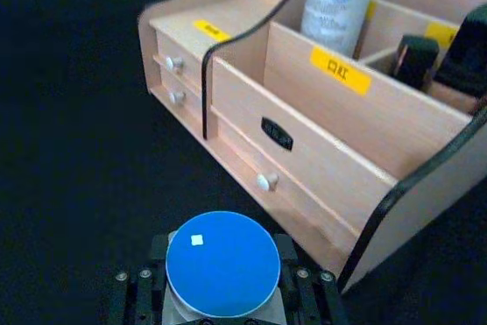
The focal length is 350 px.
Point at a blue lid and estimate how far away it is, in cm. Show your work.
Pixel: (212, 283)
Endpoints: (166, 264), (279, 264)
Apparent span = 279 − 166 = 113 px
Real span ≈ 4.5 cm
Depth = focal length × real span / apparent span = 350 × 4.5 / 113 = 13.9 cm
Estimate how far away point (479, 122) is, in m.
0.169
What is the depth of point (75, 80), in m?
0.416
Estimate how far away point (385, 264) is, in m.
0.233
